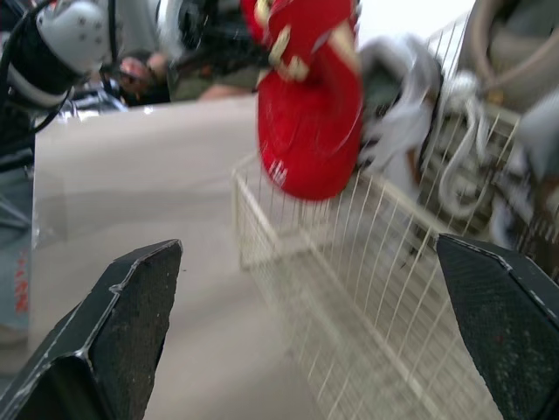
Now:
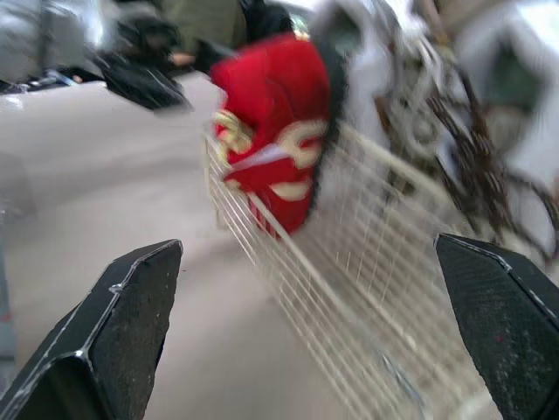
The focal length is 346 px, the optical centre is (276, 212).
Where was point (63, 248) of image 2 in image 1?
[89, 271]
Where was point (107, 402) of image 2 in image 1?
on the gripper
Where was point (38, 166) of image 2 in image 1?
[76, 188]
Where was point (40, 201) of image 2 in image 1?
[74, 222]
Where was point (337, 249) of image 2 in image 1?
[356, 295]
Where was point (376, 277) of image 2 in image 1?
[395, 329]
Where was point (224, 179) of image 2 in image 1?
moved
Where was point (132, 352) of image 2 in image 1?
on the gripper
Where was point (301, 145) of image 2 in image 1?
moved
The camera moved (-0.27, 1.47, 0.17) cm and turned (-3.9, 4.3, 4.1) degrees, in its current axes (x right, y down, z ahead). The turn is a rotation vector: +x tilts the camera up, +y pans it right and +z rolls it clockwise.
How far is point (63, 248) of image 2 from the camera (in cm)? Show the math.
Match in image 1: (89, 271)
Lens distortion: small
Corrected for the turn = (89, 271) rotated by (3.9, -4.3, -4.1) degrees = (60, 264)
Shift in y = 264 - 248 = 16 px
Pixels from centre = 264 - 212 = 52 px
Depth = (focal length × move down - pixels from centre × move ahead) / shift = (346 × 1.47 - 52 × 0.17) / 16 = (508.62 - 8.84) / 16 = 499.78 / 16 = 31.2 cm
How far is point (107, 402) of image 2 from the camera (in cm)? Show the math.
Match in image 1: it moves with the camera, so can't triangulate
Estimated depth ≈ 6.0 cm
